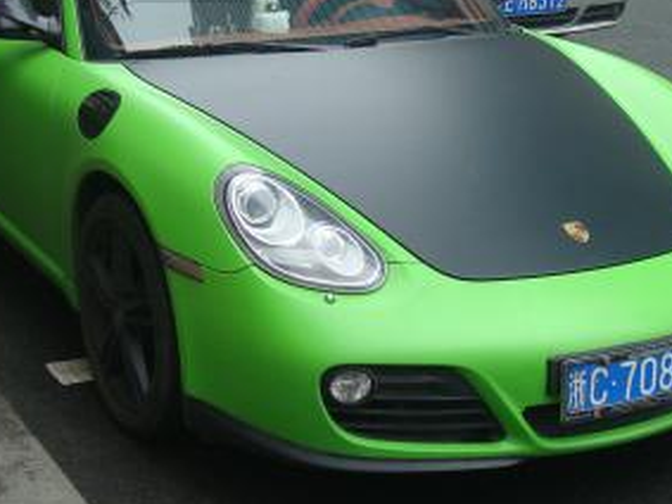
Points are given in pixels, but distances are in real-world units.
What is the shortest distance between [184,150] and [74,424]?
0.92 m

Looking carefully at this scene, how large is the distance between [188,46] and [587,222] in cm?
137

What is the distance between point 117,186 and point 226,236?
0.58 metres

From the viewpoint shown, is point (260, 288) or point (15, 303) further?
point (15, 303)

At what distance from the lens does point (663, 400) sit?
13.0ft

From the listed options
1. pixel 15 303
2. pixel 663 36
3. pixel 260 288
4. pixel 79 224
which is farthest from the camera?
pixel 663 36

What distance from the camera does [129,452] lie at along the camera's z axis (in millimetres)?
4405

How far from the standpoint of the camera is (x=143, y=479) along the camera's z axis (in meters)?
4.26

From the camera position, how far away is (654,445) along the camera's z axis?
4.45 m

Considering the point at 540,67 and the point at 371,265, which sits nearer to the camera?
the point at 371,265

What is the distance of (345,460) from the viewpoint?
383cm

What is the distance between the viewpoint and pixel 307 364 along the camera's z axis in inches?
147

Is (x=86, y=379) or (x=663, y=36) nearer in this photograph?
(x=86, y=379)

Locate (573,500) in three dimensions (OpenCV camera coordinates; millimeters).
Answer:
(597, 623, 4169)

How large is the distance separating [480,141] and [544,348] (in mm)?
799

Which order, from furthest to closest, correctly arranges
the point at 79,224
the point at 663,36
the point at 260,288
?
the point at 663,36 → the point at 79,224 → the point at 260,288

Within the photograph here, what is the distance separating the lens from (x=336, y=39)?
4955 millimetres

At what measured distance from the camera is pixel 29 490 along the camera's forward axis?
13.7ft

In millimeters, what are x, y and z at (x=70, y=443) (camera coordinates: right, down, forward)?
(-722, 518, 4467)

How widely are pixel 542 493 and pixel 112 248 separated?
129 cm

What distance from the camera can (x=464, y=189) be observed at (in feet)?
13.6

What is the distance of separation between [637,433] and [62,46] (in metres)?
2.07

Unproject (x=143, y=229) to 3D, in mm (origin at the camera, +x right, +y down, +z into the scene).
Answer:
(-491, -58, 4181)
